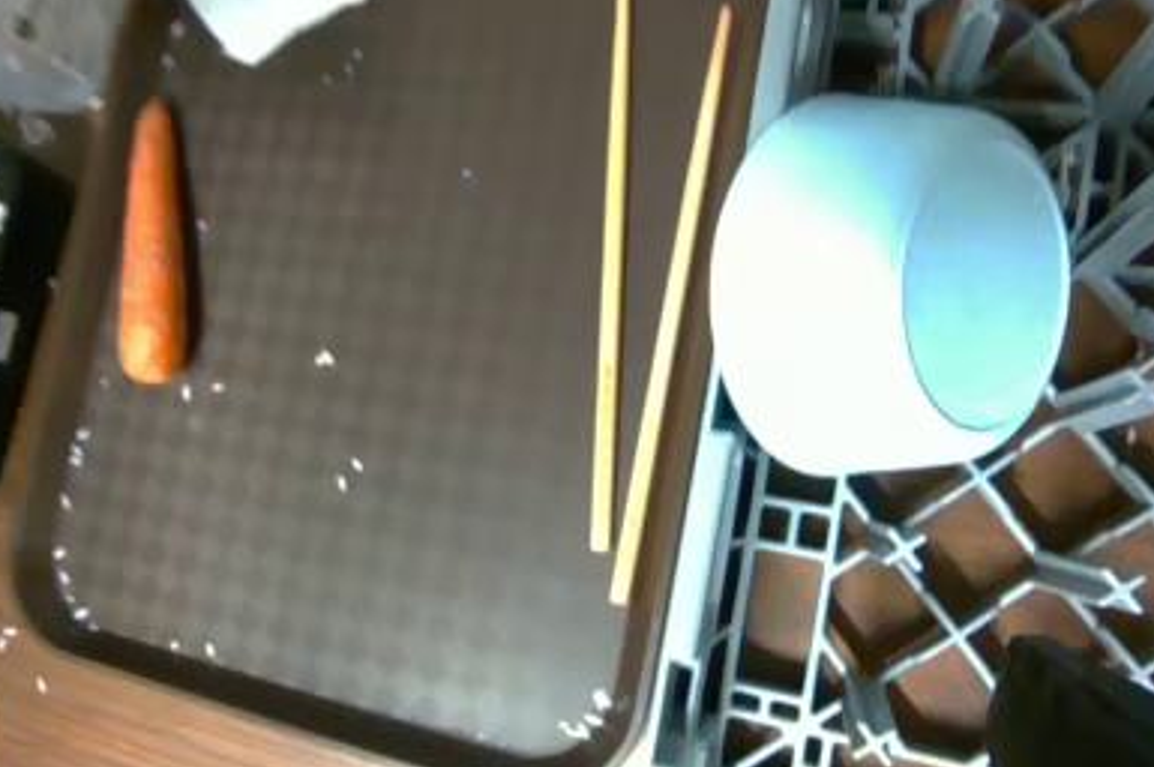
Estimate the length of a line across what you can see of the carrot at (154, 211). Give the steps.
Real span ≈ 13.5 cm
Opposite edges: (154, 100), (154, 382)
Span in the image = 382 - 100 = 282 px
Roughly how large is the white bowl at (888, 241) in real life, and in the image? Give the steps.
Real span ≈ 10.4 cm
Opposite edges: (890, 100), (890, 468)
Span in the image = 468 - 100 = 368 px
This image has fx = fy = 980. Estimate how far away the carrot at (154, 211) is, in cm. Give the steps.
Distance = focal length * real span / span in the image = 980 * 13.5 / 282 = 46.9 cm
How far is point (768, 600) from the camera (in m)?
0.355
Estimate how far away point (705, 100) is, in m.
0.386
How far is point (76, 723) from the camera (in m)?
0.440
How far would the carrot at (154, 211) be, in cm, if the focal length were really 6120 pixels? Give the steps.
Distance = focal length * real span / span in the image = 6120 * 13.5 / 282 = 293.0 cm
